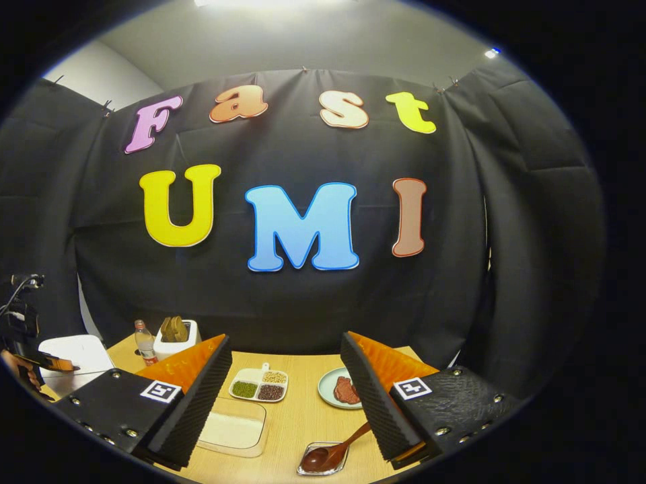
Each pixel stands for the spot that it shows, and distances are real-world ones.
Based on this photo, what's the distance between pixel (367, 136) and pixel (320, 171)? Just about 263 millimeters.
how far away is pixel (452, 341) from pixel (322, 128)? Straight line: 1080 millimeters.
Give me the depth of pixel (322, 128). I'd estimate 715 millimeters.
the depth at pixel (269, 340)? Approximately 672 millimeters.
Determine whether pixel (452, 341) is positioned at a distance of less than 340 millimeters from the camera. No
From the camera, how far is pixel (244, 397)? Depth: 402 millimeters.
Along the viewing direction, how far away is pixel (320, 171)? Close to 708 millimeters.
